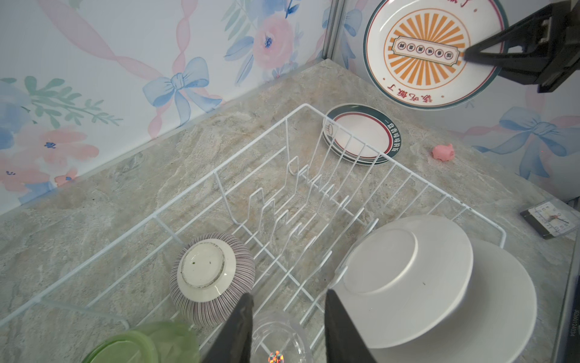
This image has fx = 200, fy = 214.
Q1. Which is more near to the fingers, the pinkish striped ribbed bowl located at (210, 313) or the inner plate located at (420, 34)?
A1. the pinkish striped ribbed bowl

Q2. What's the camera depth reading for the dish rack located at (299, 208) (mm)? A rough figure will do.
A2. approx. 380 mm

Q3. By how much, and which way, is the dish rack off to the side of the gripper (mm)? A rough figure will do.
A3. right by 29 mm

